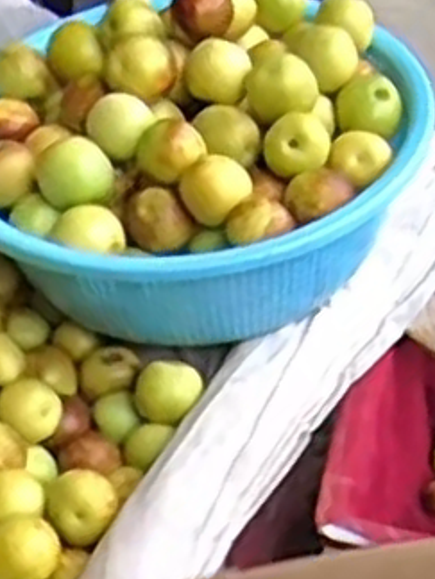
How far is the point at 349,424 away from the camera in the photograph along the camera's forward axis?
0.765 meters

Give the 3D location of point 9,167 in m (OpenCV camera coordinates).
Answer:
(-0.107, -0.062, 0.596)

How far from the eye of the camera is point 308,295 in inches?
23.70

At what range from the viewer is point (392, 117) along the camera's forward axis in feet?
2.017

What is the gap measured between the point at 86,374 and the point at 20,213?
0.096 metres

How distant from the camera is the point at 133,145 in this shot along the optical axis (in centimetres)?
59.0

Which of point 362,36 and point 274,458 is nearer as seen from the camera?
point 274,458

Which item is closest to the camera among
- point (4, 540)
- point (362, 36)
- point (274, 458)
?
point (4, 540)

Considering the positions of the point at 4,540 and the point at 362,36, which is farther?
the point at 362,36

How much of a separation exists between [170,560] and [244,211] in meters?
0.175

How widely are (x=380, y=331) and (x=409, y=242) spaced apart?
2.29 inches

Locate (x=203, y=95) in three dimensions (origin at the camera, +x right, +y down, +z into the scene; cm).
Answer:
(-0.7, -10.4, 61.3)

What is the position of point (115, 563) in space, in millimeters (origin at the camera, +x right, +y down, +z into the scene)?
(-45, 120, 484)

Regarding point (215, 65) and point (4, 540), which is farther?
point (215, 65)

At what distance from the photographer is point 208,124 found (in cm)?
59.5

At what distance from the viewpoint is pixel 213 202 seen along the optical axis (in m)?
0.568

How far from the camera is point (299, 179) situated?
0.568 metres

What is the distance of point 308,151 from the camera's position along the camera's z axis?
0.575 metres

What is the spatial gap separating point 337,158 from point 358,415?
24.7 cm

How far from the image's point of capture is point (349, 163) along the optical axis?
0.586 metres

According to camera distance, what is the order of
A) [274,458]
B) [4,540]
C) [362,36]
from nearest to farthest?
[4,540] → [274,458] → [362,36]

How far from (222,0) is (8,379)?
0.769 ft

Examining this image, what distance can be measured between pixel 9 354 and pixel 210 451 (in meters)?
0.129
